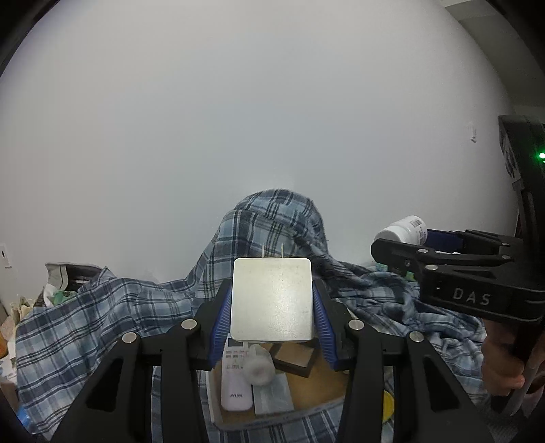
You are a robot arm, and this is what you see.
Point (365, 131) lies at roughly 46 centimetres from the camera.
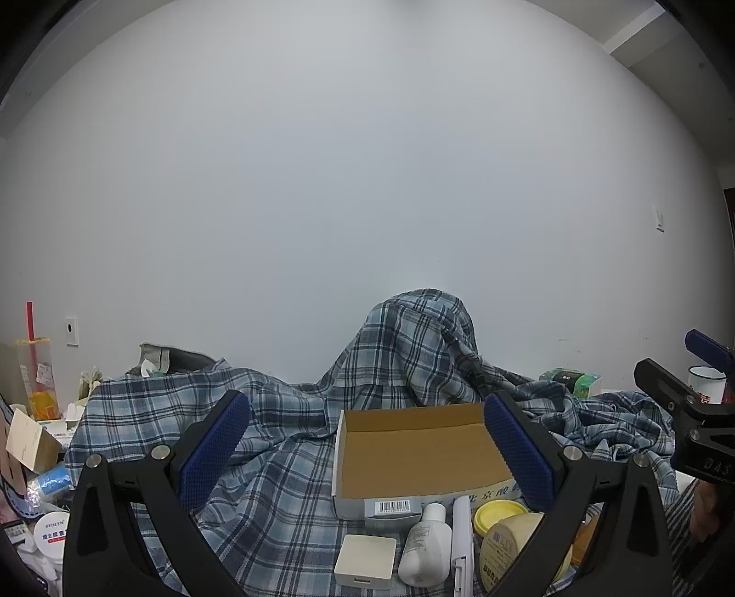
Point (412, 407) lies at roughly 41 centimetres from the camera.
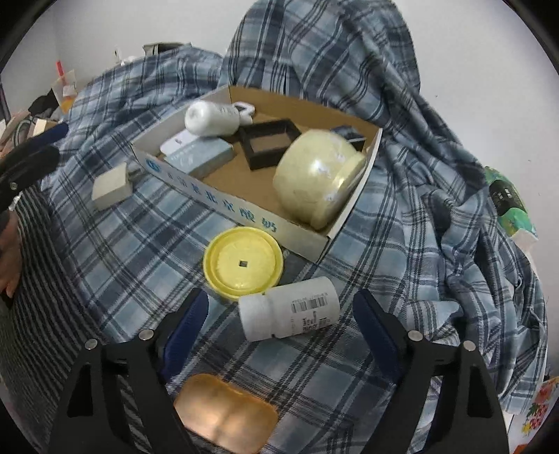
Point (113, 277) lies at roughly 15 centimetres from the camera.
